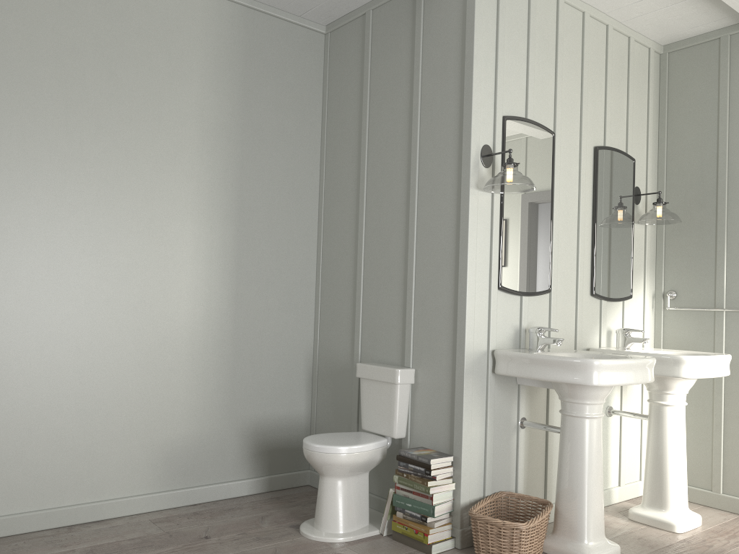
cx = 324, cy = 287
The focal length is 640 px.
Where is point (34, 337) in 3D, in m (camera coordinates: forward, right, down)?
(2.91, -1.32, 0.23)

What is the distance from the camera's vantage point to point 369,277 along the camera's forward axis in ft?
11.4

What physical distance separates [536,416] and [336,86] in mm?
2174

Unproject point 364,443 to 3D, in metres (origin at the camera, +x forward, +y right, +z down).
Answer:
(2.99, 0.19, 0.74)

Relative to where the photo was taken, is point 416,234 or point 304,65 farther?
point 304,65

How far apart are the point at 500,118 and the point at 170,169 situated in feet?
5.47

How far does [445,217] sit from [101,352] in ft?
5.85

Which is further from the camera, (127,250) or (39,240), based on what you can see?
(127,250)

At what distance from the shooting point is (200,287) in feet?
11.2

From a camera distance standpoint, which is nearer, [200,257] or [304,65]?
[200,257]

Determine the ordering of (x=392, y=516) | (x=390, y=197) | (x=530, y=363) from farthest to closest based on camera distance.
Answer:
1. (x=390, y=197)
2. (x=392, y=516)
3. (x=530, y=363)

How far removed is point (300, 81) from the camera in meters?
3.79

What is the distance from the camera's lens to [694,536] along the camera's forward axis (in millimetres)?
3165

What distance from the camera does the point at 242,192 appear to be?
11.7ft

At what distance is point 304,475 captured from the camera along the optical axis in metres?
3.78

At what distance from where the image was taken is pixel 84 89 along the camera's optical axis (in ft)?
9.99

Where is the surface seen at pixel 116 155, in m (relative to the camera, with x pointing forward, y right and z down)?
(3.13, -1.02, -0.65)

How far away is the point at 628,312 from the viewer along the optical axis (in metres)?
3.78

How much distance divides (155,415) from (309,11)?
2.43 metres

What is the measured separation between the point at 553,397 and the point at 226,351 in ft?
5.73

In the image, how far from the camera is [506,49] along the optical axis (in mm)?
3099

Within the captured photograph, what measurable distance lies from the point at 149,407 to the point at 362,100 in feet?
6.62

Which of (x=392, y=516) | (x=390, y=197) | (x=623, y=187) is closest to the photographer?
(x=392, y=516)
